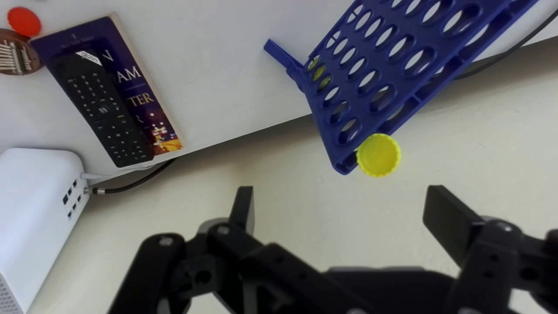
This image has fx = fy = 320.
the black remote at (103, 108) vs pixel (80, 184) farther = pixel (80, 184)
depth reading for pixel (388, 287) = 9 centimetres
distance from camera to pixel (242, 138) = 60 centimetres
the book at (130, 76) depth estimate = 40 centimetres
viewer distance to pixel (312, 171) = 48 centimetres
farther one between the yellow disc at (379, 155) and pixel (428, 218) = the yellow disc at (379, 155)
